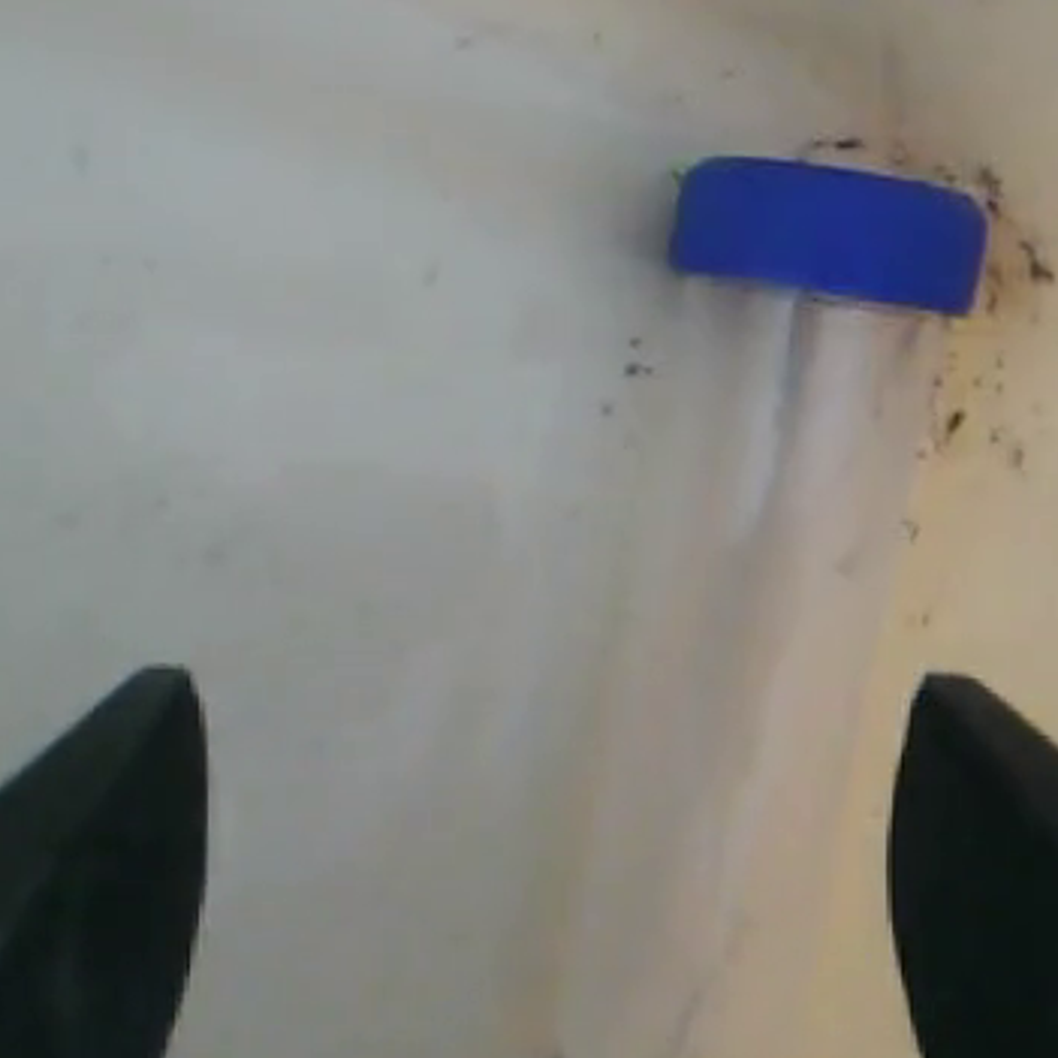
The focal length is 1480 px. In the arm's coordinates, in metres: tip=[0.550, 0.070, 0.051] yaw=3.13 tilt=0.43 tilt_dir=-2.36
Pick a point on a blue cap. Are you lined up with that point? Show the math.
Blue cap: pixel (854, 212)
Spot straight below the gripper: (431, 647)
Error right in the picture: about 0.036 m
Error up in the picture: about 0.047 m
Picture right, in the arm's axes = (cos(yaw), sin(yaw)) = (cos(3.13), sin(3.13)) = (-1.000, 0.012)
Picture up, in the arm's axes = (-sin(yaw), cos(yaw)) = (-0.012, -1.000)
Move = error right * picture right + error up * picture up = 0.036 * (-1.000, 0.012) + 0.047 * (-0.012, -1.000) = (-0.037, -0.047) m
Target = tip + move = (0.550, 0.070) + (-0.037, -0.047) = (0.513, 0.023) m
Distance to move = sqrt((-0.037)^2 + (-0.047)^2) = 0.060 m
Lined up (within 0.02 m)? 0.060 >= 0.02, so no
